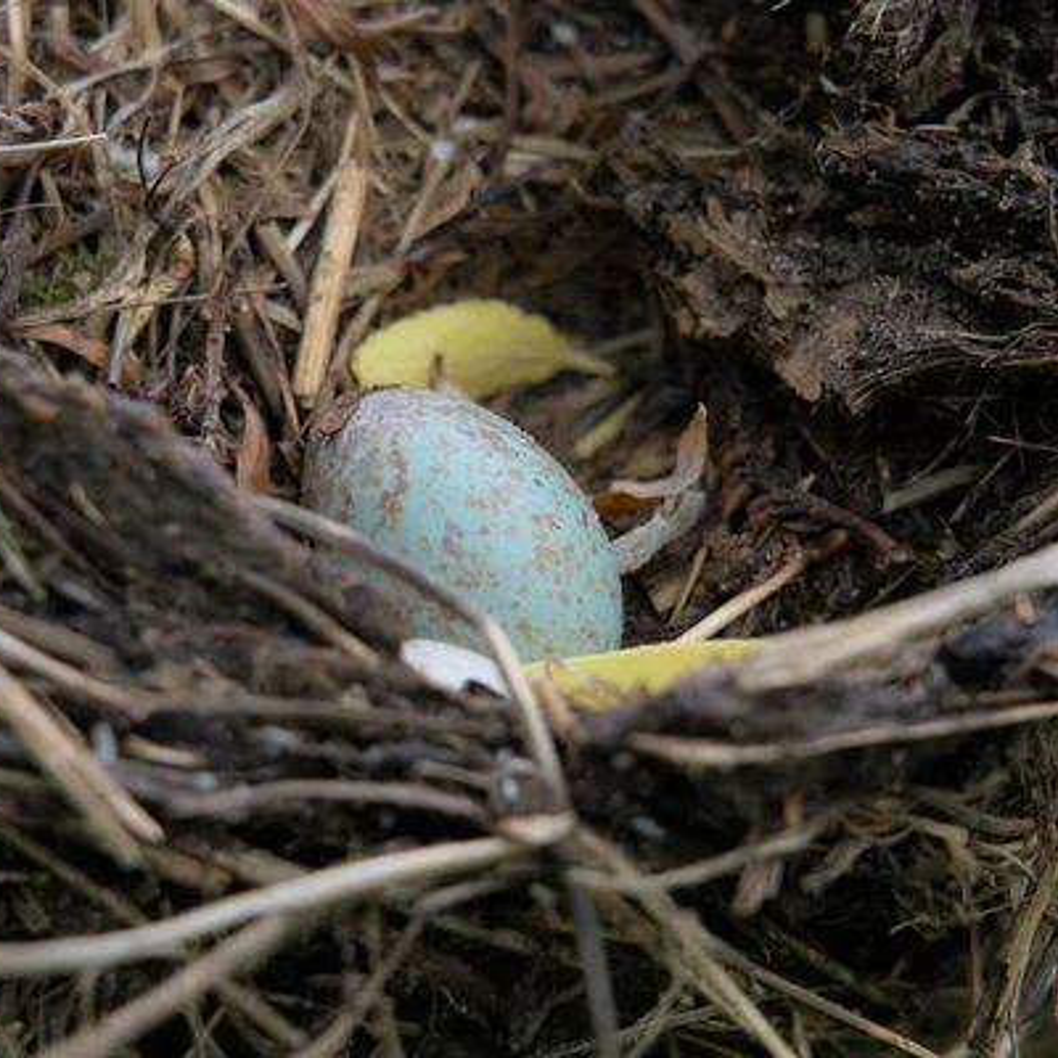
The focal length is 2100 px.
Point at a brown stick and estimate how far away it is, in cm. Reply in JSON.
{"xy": [329, 284], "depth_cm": 19.7}
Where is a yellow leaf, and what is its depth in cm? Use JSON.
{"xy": [469, 350], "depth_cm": 20.6}
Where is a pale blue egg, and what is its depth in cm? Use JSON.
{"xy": [472, 519], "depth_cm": 17.0}
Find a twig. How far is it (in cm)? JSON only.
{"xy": [218, 913], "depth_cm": 13.4}
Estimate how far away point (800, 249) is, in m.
0.190
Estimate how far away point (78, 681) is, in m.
0.141
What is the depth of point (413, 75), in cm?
20.7
